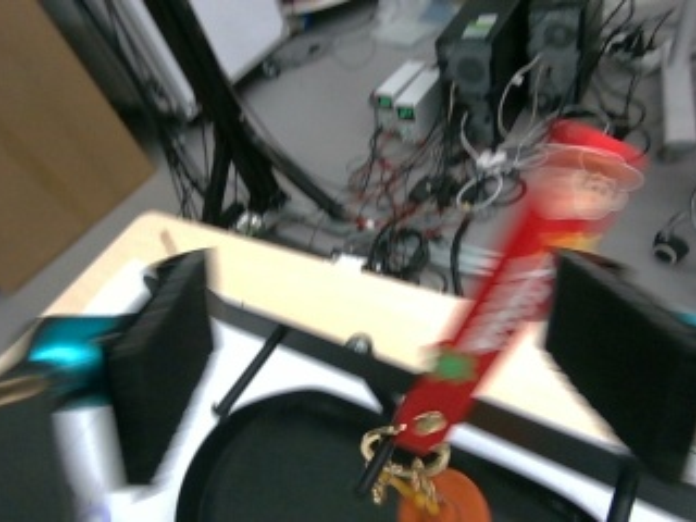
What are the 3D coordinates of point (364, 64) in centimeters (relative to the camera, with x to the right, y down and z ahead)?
(7.1, -87.3, 209.8)

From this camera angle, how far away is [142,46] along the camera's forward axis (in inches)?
68.34

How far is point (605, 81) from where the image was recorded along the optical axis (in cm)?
154.0

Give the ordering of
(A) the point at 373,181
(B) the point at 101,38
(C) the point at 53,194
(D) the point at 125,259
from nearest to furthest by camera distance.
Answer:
(D) the point at 125,259 → (B) the point at 101,38 → (A) the point at 373,181 → (C) the point at 53,194

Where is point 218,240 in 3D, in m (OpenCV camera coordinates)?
(-0.159, -0.025, 0.574)

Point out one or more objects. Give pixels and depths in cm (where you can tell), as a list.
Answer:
- gold clasp (403, 462)
- orange charm (446, 501)
- blurred strap (510, 288): 13.9 cm

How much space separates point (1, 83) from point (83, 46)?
1.785ft

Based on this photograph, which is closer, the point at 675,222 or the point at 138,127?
the point at 675,222

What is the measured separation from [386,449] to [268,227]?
4.678 feet

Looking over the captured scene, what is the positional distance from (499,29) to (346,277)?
108.3cm

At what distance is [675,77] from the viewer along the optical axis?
135.7 cm

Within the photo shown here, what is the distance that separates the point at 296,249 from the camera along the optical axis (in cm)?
143.9

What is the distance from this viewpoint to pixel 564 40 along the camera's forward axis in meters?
1.343

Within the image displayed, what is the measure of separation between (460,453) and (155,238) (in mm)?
474

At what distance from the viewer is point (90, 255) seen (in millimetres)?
1741

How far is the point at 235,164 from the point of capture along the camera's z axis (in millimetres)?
1446

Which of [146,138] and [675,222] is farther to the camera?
[146,138]

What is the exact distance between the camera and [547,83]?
1.463m
